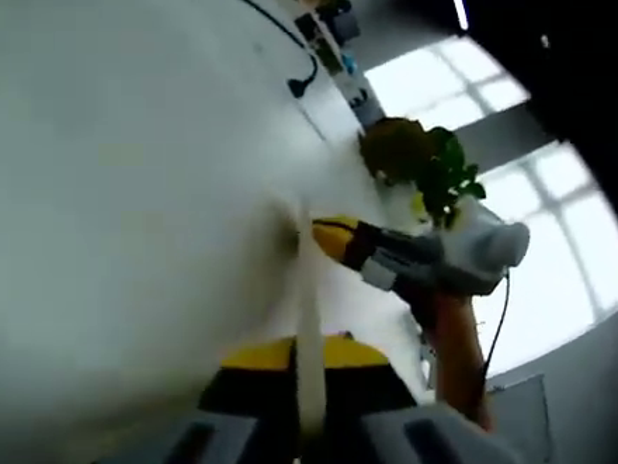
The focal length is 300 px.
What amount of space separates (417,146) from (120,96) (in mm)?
1036

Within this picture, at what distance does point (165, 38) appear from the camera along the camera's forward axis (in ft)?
0.635

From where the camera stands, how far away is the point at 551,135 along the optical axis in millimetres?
2148

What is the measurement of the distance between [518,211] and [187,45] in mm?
2831

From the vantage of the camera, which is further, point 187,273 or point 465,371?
point 465,371

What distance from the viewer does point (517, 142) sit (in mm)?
2352

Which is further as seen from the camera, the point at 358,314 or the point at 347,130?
the point at 347,130

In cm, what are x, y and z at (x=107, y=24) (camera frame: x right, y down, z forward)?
(-14.6, -14.4, 13.3)

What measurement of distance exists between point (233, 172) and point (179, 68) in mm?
105

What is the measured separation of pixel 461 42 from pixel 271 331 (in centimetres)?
454.6

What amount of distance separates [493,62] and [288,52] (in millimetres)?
3693

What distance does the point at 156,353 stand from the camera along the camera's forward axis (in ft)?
0.392

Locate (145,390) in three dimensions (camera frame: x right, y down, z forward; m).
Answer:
(-0.074, 0.074, 0.105)

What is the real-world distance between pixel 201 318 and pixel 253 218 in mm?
107

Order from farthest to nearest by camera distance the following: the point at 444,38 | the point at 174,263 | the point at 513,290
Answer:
the point at 444,38
the point at 513,290
the point at 174,263

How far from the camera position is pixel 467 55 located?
3.023 m

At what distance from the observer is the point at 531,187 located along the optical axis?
7.139ft

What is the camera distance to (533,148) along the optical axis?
224.4 cm

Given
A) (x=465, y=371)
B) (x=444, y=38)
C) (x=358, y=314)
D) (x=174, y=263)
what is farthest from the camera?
(x=444, y=38)

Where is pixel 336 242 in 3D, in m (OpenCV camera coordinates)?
(0.032, 0.012, 0.344)

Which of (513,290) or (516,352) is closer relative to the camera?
(516,352)

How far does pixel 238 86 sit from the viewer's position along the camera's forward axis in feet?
0.973

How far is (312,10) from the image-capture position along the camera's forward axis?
2236mm
